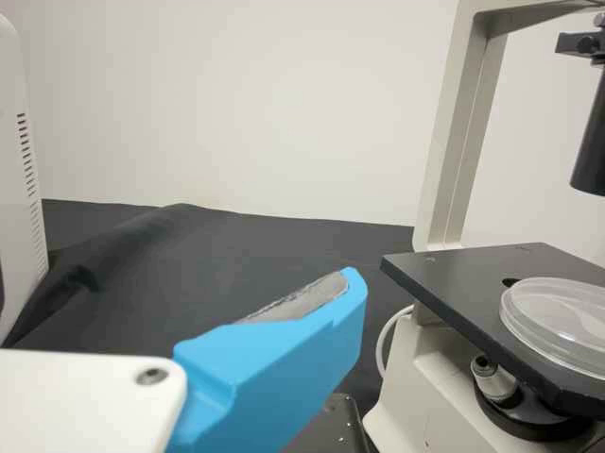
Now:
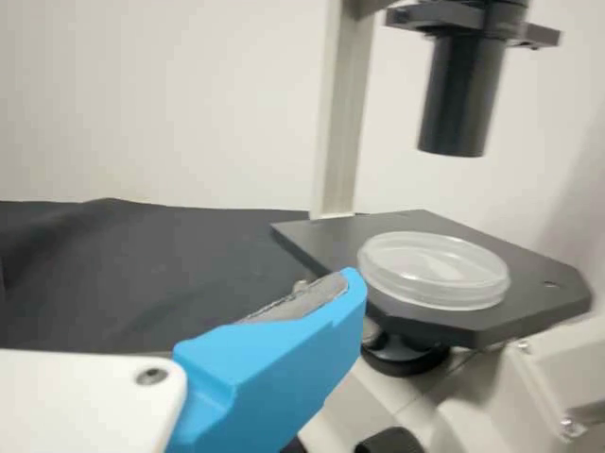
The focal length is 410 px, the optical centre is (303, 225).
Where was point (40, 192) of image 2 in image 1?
[121, 196]
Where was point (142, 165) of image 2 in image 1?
[217, 173]
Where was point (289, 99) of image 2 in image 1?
[368, 111]
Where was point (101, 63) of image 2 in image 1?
[186, 74]
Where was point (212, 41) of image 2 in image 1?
[294, 53]
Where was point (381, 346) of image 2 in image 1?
[513, 405]
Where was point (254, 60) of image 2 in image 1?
[335, 71]
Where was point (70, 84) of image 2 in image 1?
[156, 93]
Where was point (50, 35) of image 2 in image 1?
[140, 45]
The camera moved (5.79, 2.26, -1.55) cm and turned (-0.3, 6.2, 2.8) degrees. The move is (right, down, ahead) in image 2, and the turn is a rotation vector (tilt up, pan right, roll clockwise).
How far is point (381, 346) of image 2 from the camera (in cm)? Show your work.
Same point in image 1: (513, 405)
Lens distortion: small
With the camera's turn undone = (513, 405) rotated by (0.3, -6.2, -2.8) degrees = (467, 385)
Disparity in x = 467 - 381 = 86 px
Pixels from centre = 467 - 303 = 164 px
Depth = (focal length * move right - pixels from centre * move ahead) / disparity = (410 * 5.79 - 164 * (-1.55)) / 86 = (2373.9 - (-254.2)) / 86 = 2628.1 / 86 = 30.6 cm
